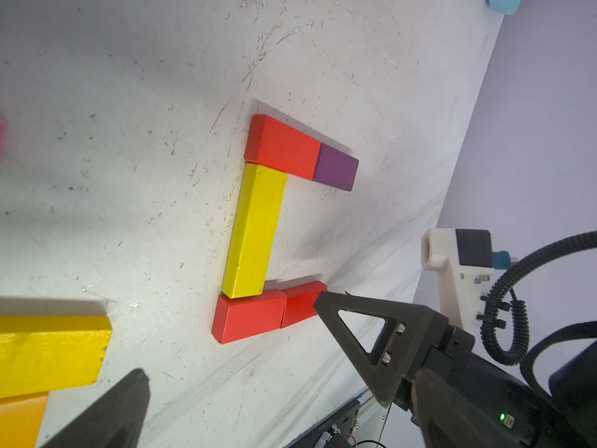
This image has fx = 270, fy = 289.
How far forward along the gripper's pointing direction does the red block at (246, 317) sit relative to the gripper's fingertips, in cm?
9.2
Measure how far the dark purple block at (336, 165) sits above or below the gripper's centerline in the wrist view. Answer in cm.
3.4 up
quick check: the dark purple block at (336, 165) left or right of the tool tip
right
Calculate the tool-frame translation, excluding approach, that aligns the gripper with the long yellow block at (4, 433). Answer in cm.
12.4 to the left / 3.9 down
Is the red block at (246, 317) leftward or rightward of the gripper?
left
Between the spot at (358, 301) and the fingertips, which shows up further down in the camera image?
the fingertips
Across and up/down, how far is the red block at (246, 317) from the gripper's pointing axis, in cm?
2.8 to the left / 5.7 down
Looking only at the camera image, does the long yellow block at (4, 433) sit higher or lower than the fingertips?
lower
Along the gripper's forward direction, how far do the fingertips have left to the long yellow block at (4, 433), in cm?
0.5
